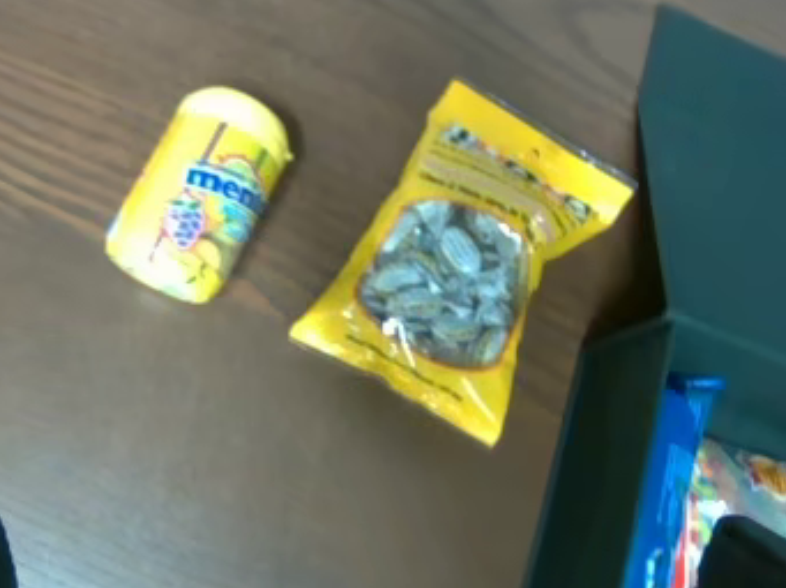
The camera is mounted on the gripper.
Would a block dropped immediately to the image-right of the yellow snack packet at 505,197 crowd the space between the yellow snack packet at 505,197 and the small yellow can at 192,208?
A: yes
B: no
B: no
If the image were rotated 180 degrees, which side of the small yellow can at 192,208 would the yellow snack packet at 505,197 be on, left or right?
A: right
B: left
B: left
